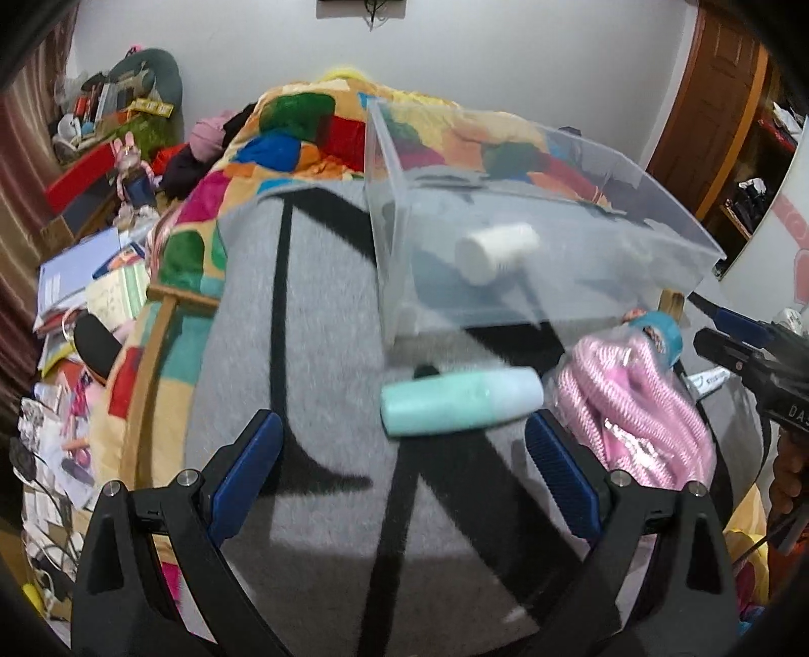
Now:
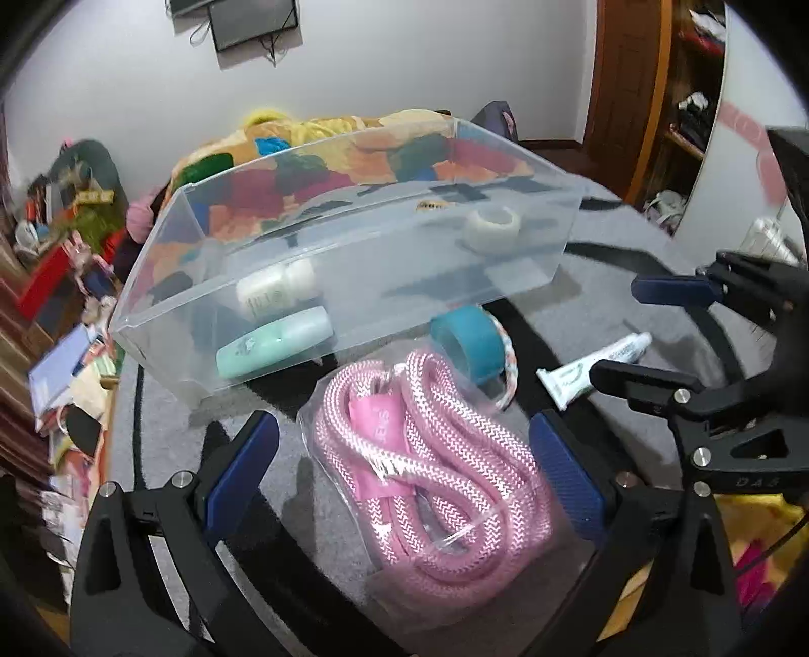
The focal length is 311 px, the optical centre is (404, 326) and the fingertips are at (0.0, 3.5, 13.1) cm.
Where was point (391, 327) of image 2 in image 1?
[584, 311]
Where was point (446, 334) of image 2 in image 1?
[652, 329]
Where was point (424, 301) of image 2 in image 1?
[605, 297]
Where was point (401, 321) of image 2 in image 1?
[591, 309]
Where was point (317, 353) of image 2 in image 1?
[534, 317]
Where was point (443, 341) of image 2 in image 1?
[646, 334]
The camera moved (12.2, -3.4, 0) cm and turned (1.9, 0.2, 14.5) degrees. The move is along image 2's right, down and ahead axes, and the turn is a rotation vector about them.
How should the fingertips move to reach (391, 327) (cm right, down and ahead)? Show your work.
Match in image 1: (584, 311)
Lens distortion: too large to triangulate
Depth by eye: about 17.2 cm
Right of the camera = (x - centre x) * depth / focal length = (391 - 404) * 17.2 / 311 = -0.7 cm
Down from the camera = (y - centre y) * depth / focal length = (327 - 326) * 17.2 / 311 = 0.1 cm
Offset = (right, down, depth) - fingertips = (-0.7, 0.1, 17.2) - (0.0, 3.5, 13.1) = (-0.7, -3.4, 4.1) cm
Between the fingers? no
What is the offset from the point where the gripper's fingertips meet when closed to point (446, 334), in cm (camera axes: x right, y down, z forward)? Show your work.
Match in image 1: (652, 329)
Lens distortion: too large to triangulate
Depth by eye: about 13.4 cm
Right of the camera = (x - centre x) * depth / focal length = (446 - 404) * 13.4 / 311 = 1.8 cm
Down from the camera = (y - centre y) * depth / focal length = (334 - 326) * 13.4 / 311 = 0.3 cm
Offset = (right, down, depth) - fingertips = (1.8, 0.3, 13.4) - (0.0, 3.5, 13.1) = (1.8, -3.2, 0.3) cm
Between the fingers? no
